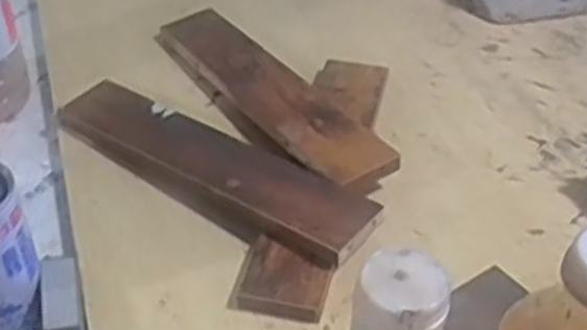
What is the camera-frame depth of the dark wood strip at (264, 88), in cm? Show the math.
Edge pixels: (168, 25), (385, 177)
True size across the line of sight: about 24.0 cm
Size in pixels = sqrt((385 - 168)^2 + (177 - 25)^2) = 265 px
Focal length: about 830 px
Depth = focal length * true size / size in pixels = 830 * 24.0 / 265 = 75.2 cm
